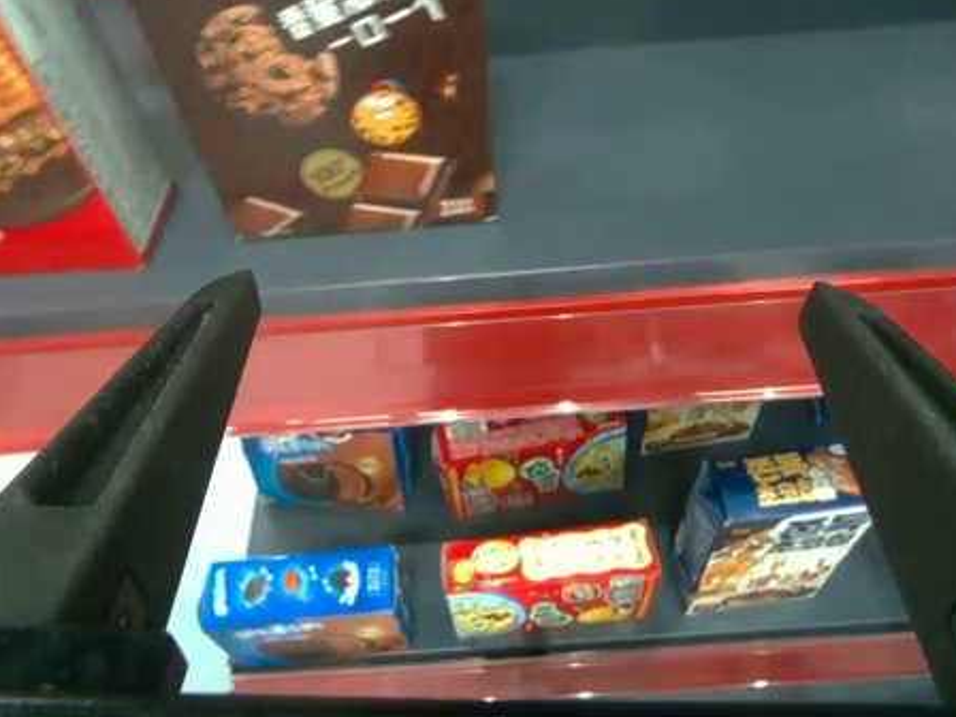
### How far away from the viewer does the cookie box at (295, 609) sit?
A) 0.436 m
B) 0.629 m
A)

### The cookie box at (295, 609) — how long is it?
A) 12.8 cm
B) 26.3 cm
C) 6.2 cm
A)

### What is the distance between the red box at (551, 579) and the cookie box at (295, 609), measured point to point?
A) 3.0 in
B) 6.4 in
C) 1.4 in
B)

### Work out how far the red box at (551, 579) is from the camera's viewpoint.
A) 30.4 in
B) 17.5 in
B)

